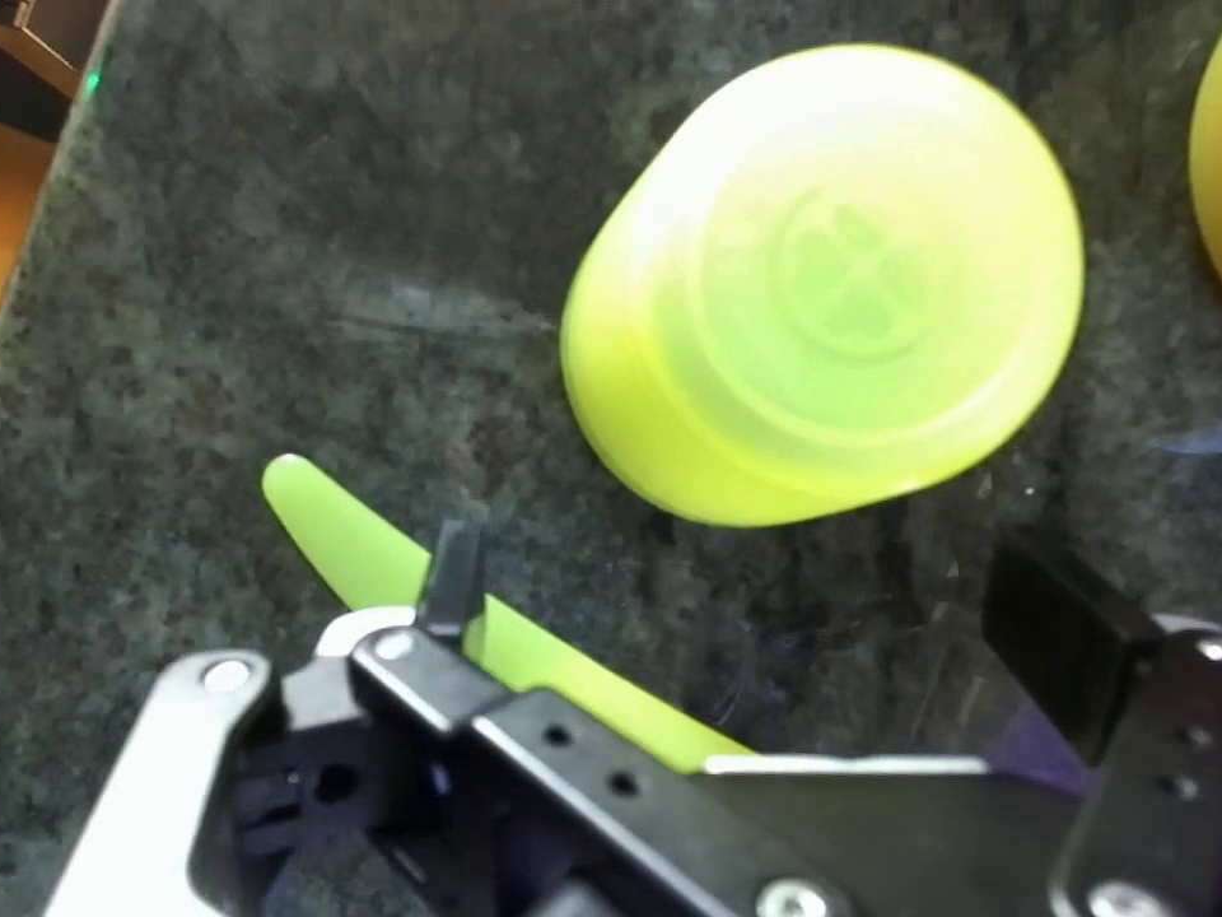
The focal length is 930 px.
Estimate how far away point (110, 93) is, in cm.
19.8
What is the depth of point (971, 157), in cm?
11.3
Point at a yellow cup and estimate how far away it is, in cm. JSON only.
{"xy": [825, 297], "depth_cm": 11.3}
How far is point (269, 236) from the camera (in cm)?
19.8
